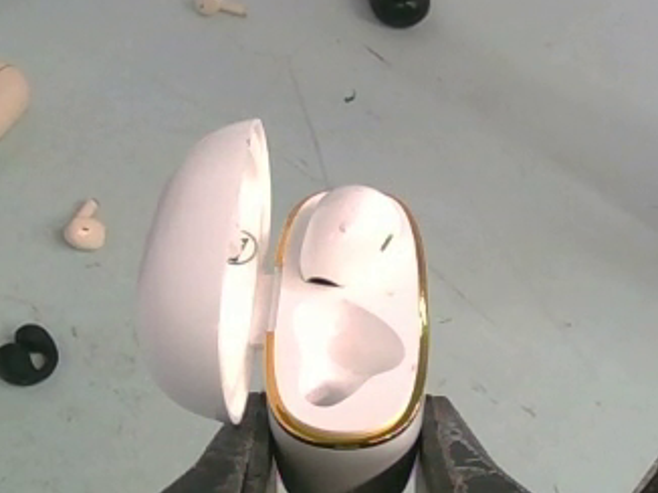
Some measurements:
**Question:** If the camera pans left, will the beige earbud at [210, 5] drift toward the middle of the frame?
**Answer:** yes

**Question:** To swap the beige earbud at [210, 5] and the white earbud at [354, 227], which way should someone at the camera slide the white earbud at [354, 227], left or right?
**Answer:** left

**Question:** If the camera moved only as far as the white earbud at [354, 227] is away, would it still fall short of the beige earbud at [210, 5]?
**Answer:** yes

